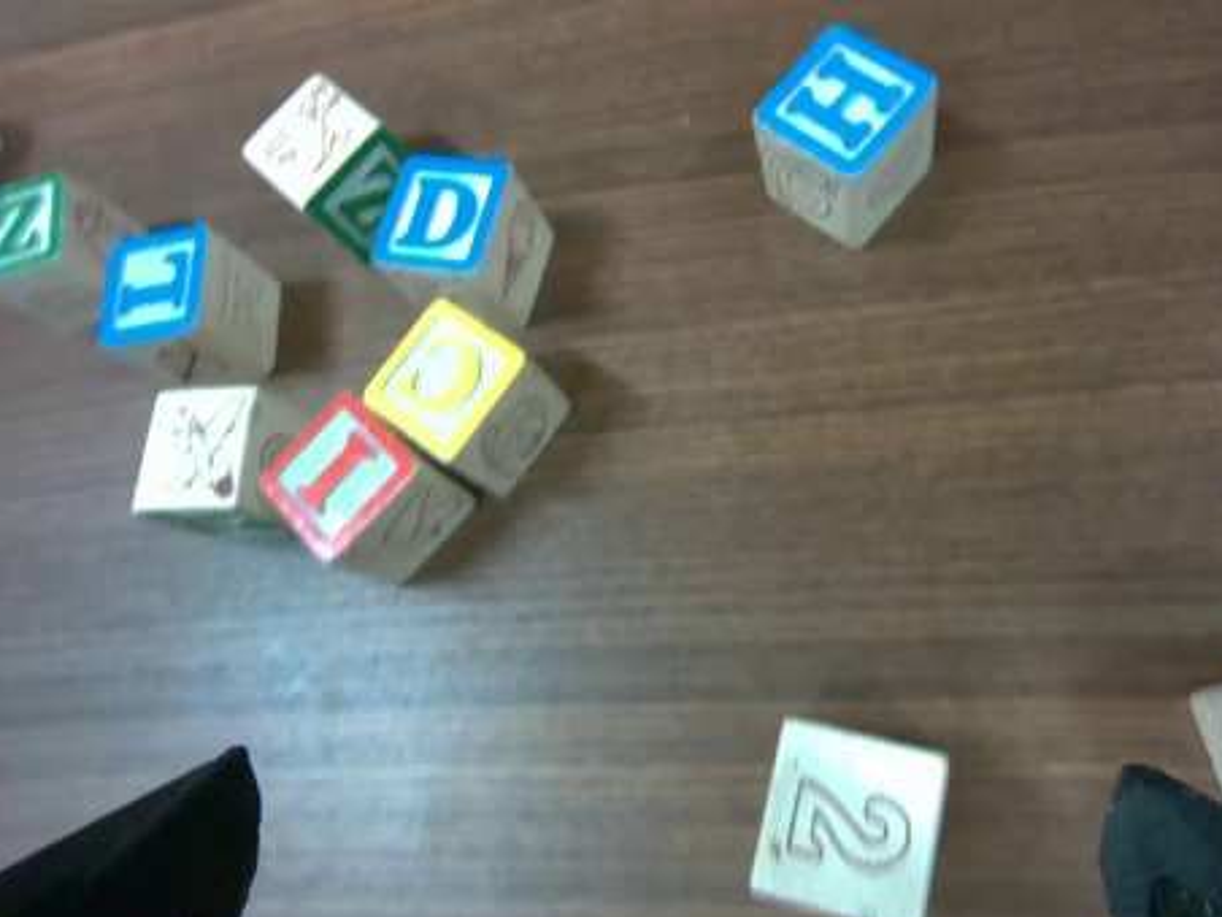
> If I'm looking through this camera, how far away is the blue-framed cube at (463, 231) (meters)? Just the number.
0.206
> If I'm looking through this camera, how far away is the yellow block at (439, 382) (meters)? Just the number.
0.196
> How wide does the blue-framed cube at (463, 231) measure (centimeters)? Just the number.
4.0
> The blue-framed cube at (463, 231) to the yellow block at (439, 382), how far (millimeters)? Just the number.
38
